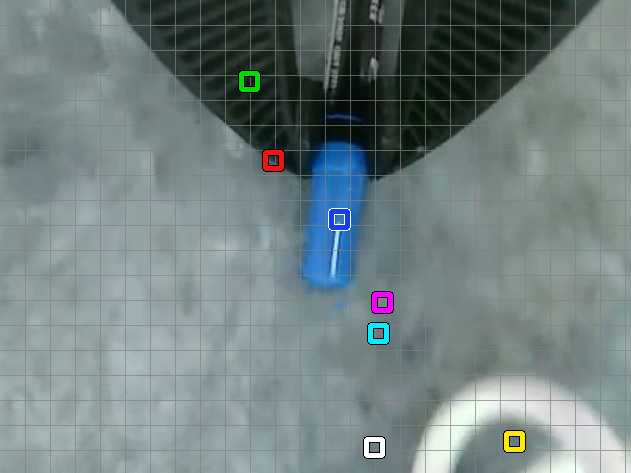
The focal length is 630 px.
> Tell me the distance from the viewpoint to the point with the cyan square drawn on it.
The camera is 12.0 centimetres from the point with the cyan square drawn on it.
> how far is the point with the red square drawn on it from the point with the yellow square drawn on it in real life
6.8 centimetres or so.
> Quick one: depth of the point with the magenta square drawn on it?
Maybe 12.1 centimetres.
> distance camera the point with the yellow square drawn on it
Looks like 11.6 centimetres.
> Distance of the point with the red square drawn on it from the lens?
11.7 centimetres, roughly.
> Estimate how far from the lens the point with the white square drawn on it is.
It's 11.6 centimetres away.
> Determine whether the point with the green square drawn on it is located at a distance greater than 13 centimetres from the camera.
no
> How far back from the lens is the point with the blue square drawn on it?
The camera is 12.0 centimetres from the point with the blue square drawn on it.
